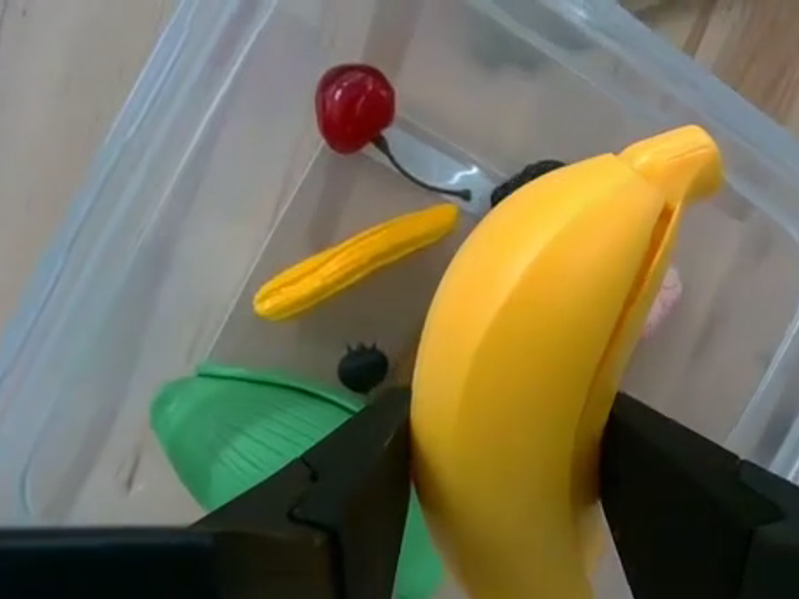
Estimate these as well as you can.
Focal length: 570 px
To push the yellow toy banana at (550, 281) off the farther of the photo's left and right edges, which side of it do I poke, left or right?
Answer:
Right
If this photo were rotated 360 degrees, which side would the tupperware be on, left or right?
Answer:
Right
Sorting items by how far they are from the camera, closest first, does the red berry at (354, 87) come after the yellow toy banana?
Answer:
Yes
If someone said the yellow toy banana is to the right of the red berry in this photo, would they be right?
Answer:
Yes
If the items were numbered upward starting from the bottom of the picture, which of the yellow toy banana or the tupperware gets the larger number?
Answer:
The tupperware
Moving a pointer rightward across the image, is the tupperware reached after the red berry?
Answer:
Yes
